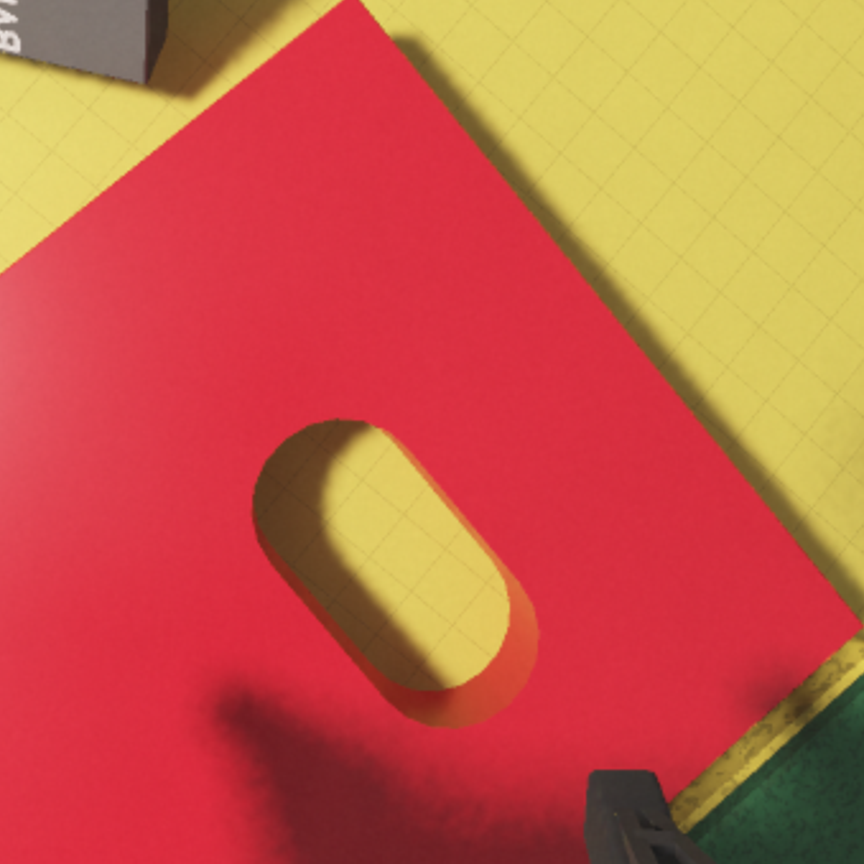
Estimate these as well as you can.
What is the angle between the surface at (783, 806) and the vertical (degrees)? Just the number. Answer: 90
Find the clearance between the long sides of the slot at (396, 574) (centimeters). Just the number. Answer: 3.2
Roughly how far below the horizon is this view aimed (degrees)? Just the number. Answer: 80
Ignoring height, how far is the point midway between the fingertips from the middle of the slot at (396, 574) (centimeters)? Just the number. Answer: 2.8
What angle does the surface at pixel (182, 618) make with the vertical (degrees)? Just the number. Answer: 90
